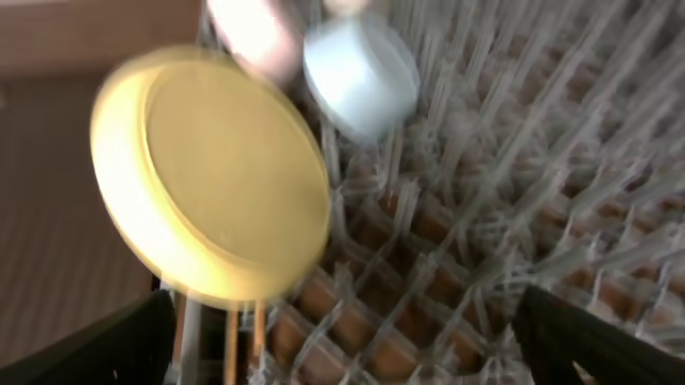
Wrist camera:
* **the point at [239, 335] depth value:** 0.284m
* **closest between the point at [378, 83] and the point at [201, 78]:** the point at [201, 78]
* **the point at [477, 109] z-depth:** 0.365m
